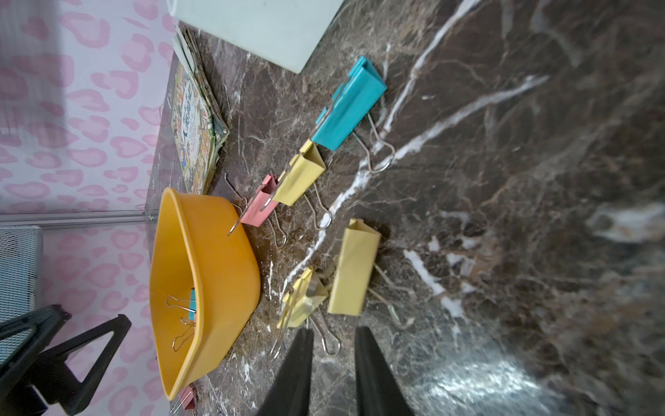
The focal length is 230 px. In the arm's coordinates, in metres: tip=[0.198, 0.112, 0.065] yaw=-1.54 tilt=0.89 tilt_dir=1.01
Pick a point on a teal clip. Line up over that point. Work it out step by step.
Teal clip: at (356, 96)
Where the gripper would land: (402, 301)
Offset right in the picture ~ -0.020 m
Offset up in the picture ~ 0.111 m
Picture right, in the arm's axes = (cos(yaw), sin(yaw)) = (cos(-1.54), sin(-1.54)) = (0.031, -1.000)
Picture up, in the arm's axes = (-sin(yaw), cos(yaw)) = (1.000, 0.031)
Move = offset right * picture right + offset up * picture up = -0.020 * (0.031, -1.000) + 0.111 * (1.000, 0.031) = (0.110, 0.023) m
Goal = tip + move = (0.198, 0.112) + (0.110, 0.023) = (0.308, 0.135) m
Distance to move = sqrt(0.110**2 + 0.023**2) = 0.112 m
Already lined up (within 0.02 m)? 0.112 >= 0.02, so no
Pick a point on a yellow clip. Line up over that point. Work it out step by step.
Yellow clip: at (361, 240)
Where the gripper would land: (402, 301)
Offset right in the picture ~ -0.018 m
Offset up in the picture ~ 0.033 m
Picture right, in the arm's axes = (cos(yaw), sin(yaw)) = (cos(-1.54), sin(-1.54)) = (0.031, -1.000)
Picture up, in the arm's axes = (-sin(yaw), cos(yaw)) = (1.000, 0.031)
Move = offset right * picture right + offset up * picture up = -0.018 * (0.031, -1.000) + 0.033 * (1.000, 0.031) = (0.032, 0.019) m
Goal = tip + move = (0.198, 0.112) + (0.032, 0.019) = (0.230, 0.131) m
Distance to move = sqrt(0.032**2 + 0.019**2) = 0.037 m
Already lined up (within 0.02 m)? 0.037 >= 0.02, so no
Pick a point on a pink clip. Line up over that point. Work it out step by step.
Pink clip: at (255, 215)
Where the gripper would land: (402, 301)
Offset right in the picture ~ -0.145 m
Offset up in the picture ~ 0.041 m
Picture right, in the arm's axes = (cos(yaw), sin(yaw)) = (cos(-1.54), sin(-1.54)) = (0.031, -1.000)
Picture up, in the arm's axes = (-sin(yaw), cos(yaw)) = (1.000, 0.031)
Move = offset right * picture right + offset up * picture up = -0.145 * (0.031, -1.000) + 0.041 * (1.000, 0.031) = (0.037, 0.146) m
Goal = tip + move = (0.198, 0.112) + (0.037, 0.146) = (0.235, 0.258) m
Distance to move = sqrt(0.037**2 + 0.146**2) = 0.151 m
Already lined up (within 0.02 m)? 0.151 >= 0.02, so no
